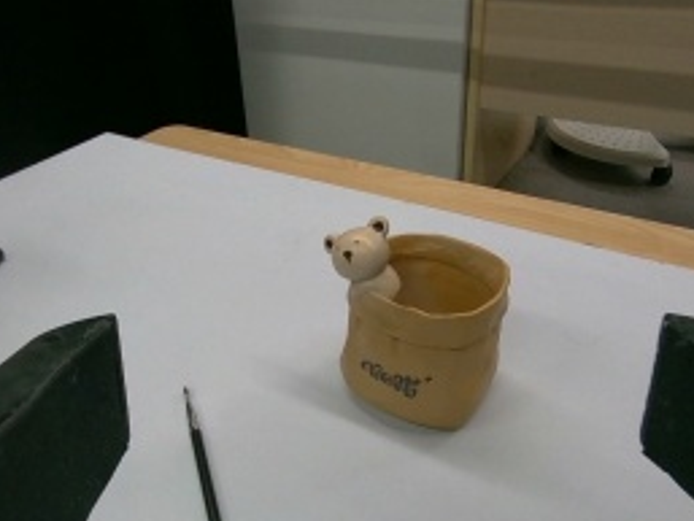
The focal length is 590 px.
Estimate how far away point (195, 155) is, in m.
0.626
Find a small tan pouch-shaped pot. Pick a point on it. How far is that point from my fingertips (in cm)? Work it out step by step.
Where the fingertips would meet: pixel (377, 336), depth ≈ 11.2 cm
Small tan pouch-shaped pot: pixel (428, 333), depth ≈ 26.5 cm
Forward = object depth - fingertip depth = 26.5 - 11.2 = 15.3 cm
Right of the fingertips ≈ 3.5 cm
Down from the fingertips ≈ 0.8 cm
Distance = √(forward² + right² + down²) = √(15.3² + 3.5² + 0.8²) = 15.7 cm
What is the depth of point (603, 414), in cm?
30.4
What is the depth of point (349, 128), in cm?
171.0
